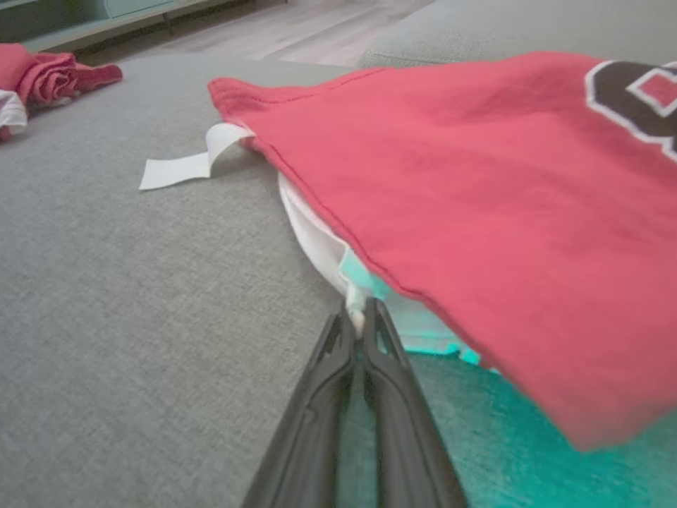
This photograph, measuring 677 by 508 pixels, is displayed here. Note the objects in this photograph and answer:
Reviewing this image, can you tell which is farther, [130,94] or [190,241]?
[130,94]

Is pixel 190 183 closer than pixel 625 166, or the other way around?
pixel 625 166

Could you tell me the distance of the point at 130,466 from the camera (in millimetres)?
84

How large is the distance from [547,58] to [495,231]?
11.0 cm

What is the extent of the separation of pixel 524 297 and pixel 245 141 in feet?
0.448

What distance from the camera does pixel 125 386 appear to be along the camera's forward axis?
0.324ft

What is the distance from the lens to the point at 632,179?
12.4 centimetres

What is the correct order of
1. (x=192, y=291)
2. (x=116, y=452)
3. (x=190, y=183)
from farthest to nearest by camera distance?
(x=190, y=183) > (x=192, y=291) > (x=116, y=452)

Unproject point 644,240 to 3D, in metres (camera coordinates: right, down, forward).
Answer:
(0.094, -0.004, 0.102)

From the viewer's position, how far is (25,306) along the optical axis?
12.8 centimetres

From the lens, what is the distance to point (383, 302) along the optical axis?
3.94 inches

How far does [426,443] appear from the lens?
0.058m

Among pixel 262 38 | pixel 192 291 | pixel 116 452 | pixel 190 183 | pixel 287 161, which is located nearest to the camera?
pixel 116 452

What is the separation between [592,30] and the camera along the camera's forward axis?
1.345 ft

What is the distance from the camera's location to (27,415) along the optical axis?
0.098 meters

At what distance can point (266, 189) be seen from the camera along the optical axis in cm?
15.9

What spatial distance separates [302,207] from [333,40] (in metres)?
2.052

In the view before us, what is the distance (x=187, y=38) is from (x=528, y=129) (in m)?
2.506

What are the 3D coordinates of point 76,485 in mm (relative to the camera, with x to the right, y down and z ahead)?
(-65, 58, 82)

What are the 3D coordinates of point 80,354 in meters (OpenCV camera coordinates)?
(-0.081, 0.032, 0.109)

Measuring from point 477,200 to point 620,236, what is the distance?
0.145 feet

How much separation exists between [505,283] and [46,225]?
0.633 ft

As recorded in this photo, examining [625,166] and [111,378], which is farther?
[625,166]
